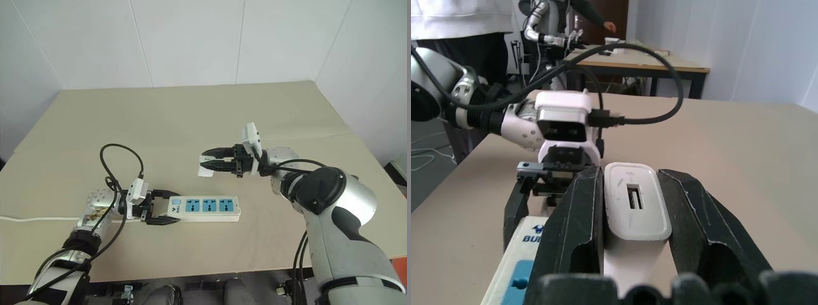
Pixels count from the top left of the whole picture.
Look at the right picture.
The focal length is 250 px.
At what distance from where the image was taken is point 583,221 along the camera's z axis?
0.06 meters

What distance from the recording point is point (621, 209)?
0.277 ft

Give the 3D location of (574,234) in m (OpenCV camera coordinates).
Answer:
(-0.009, 0.020, 0.061)

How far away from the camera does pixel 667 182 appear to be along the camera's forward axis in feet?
0.29

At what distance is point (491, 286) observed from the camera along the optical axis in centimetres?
15.0

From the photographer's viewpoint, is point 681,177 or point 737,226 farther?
point 681,177

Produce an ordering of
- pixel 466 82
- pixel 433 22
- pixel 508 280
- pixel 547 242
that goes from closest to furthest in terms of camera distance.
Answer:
pixel 547 242, pixel 508 280, pixel 466 82, pixel 433 22

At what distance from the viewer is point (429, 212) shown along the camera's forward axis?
0.832 ft

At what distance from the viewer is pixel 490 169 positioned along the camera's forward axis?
1.084ft

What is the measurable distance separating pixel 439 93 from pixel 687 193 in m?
0.29

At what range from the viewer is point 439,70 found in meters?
0.26

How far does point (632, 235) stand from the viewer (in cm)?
7.8

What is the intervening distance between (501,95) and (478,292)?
20.5 centimetres

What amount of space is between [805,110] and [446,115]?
2.687ft

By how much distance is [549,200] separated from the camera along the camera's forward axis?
0.889 feet

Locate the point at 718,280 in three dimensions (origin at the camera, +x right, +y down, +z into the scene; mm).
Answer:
(27, 32, 62)

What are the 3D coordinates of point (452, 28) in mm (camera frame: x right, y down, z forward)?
(-545, -422, 851)

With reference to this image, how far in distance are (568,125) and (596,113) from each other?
1.26 inches

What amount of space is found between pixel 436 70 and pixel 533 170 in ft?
0.51

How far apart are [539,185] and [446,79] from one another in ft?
0.51

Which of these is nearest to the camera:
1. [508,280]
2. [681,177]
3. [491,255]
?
[681,177]

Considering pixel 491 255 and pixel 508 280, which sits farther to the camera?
pixel 491 255

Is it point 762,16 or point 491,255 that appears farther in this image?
point 762,16
